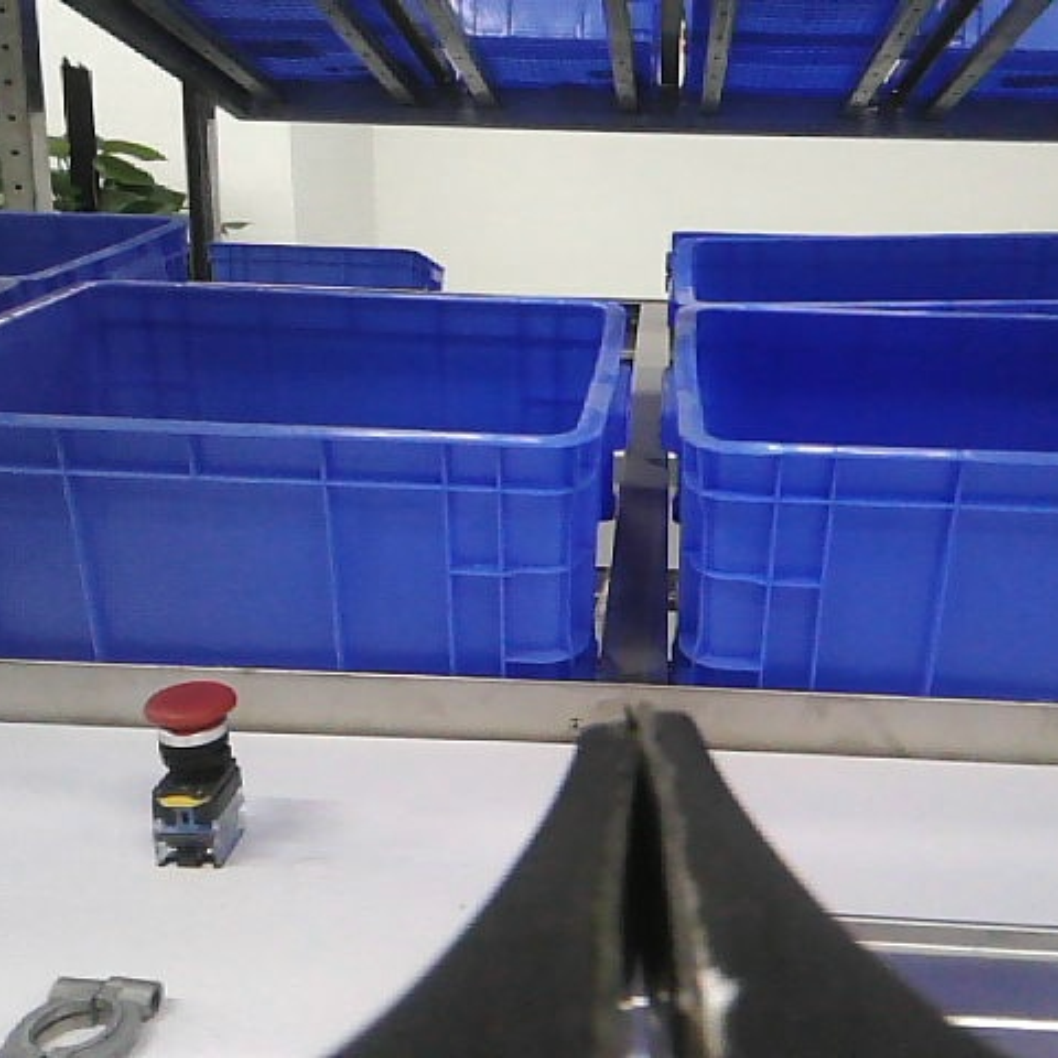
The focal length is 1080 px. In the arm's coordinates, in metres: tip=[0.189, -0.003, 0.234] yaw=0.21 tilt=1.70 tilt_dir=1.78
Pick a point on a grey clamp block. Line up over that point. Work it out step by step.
Grey clamp block: pixel (113, 1003)
Going straight down, the gripper lands: below the picture
Gap right in the picture ≈ -0.186 m
Gap up in the picture ≈ 0.230 m
Picture right, in the arm's axes = (cos(yaw), sin(yaw)) = (cos(0.21), sin(0.21)) = (0.978, 0.208)
Picture up, in the arm's axes = (-sin(yaw), cos(yaw)) = (-0.208, 0.978)
Move = gap right × picture right + gap up × picture up = -0.186 × (0.978, 0.208) + 0.230 × (-0.208, 0.978) = (-0.230, 0.186) m
New position = tip + move = (0.189, -0.003) + (-0.230, 0.186) = (-0.041, 0.183) m
Length of the move = √((-0.230)² + 0.186²) = 0.296 m
Lined up already (within 0.02 m)? 0.296 ≥ 0.02, so no
